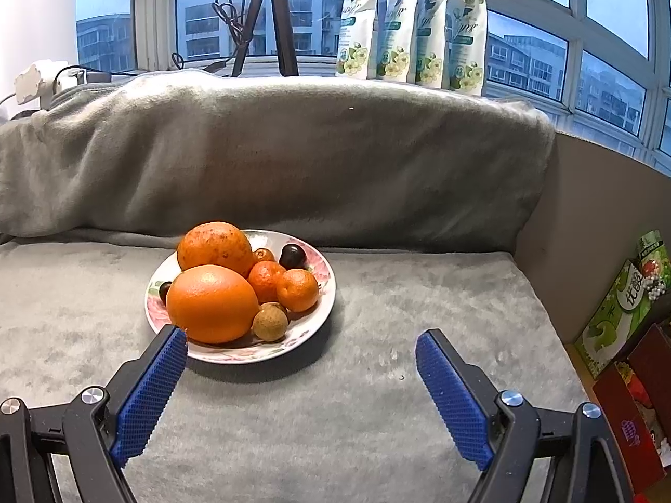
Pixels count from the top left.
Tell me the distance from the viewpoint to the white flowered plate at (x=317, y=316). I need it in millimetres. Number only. 264
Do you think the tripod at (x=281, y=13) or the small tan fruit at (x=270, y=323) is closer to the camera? small tan fruit
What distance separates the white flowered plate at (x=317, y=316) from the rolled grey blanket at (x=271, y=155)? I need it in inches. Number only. 6.9
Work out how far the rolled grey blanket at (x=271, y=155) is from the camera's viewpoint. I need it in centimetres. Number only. 33.2
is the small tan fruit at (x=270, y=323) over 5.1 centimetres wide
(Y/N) N
